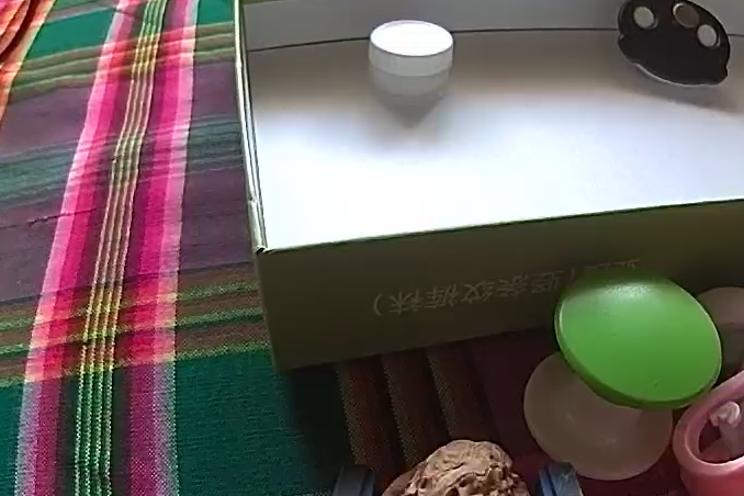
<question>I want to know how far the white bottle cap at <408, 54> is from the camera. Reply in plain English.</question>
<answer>Measured from the camera, the white bottle cap at <408, 54> is 19.7 centimetres away.</answer>
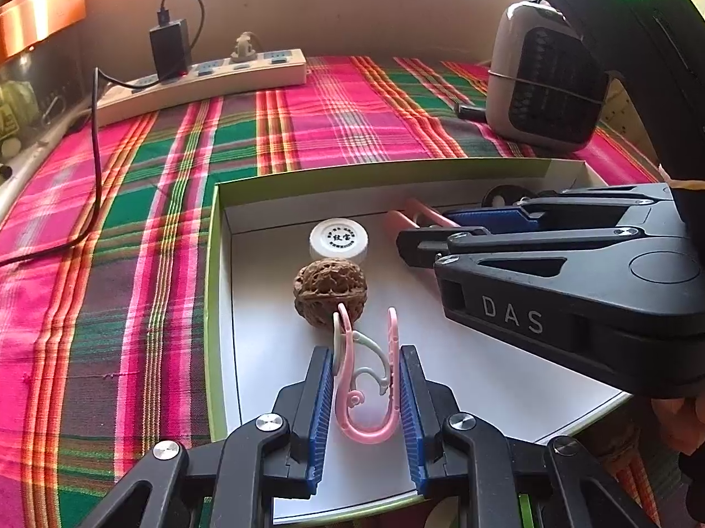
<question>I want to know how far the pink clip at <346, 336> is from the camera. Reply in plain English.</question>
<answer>Measured from the camera, the pink clip at <346, 336> is 11.9 centimetres away.</answer>
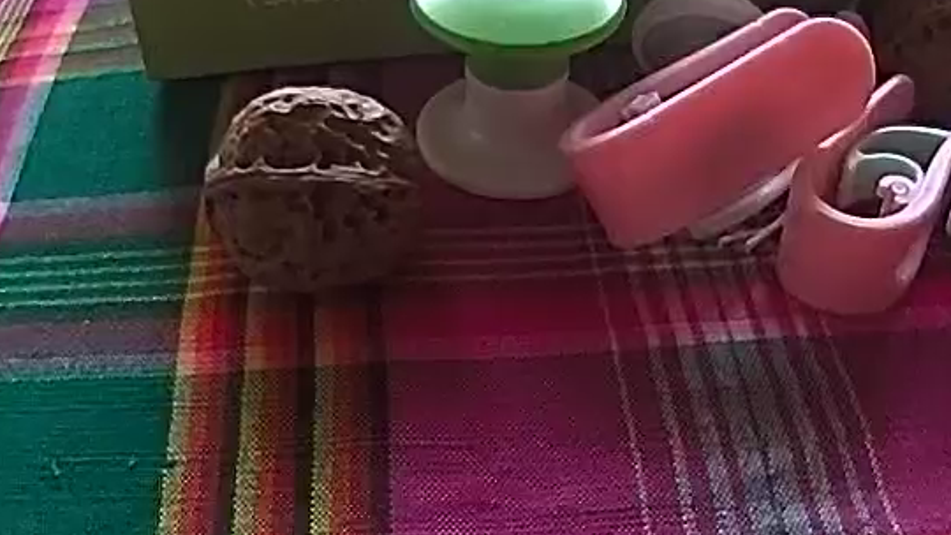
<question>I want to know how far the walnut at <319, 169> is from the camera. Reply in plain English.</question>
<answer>Measured from the camera, the walnut at <319, 169> is 14.4 centimetres away.</answer>
